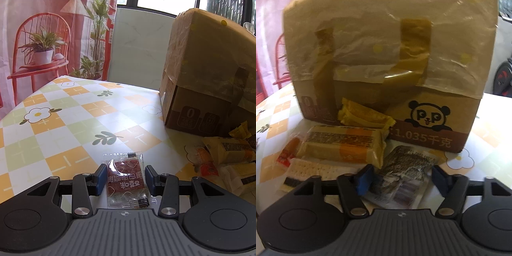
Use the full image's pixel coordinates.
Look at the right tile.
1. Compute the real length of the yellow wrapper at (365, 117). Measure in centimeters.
~6.8 centimeters
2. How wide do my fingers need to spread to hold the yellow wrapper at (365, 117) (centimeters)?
~2.6 centimeters
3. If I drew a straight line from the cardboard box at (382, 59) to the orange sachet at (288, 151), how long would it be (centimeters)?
~18.6 centimeters
